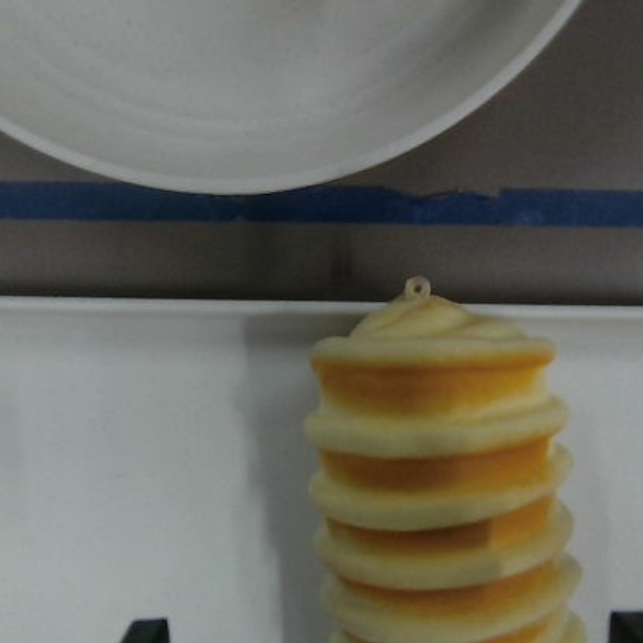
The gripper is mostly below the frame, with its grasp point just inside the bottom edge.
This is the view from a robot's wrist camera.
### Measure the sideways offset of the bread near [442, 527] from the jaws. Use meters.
Maybe 0.013 m to the right.

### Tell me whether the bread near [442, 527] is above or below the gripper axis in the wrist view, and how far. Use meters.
Approximately 0.023 m up.

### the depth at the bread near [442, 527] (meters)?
0.160 m.

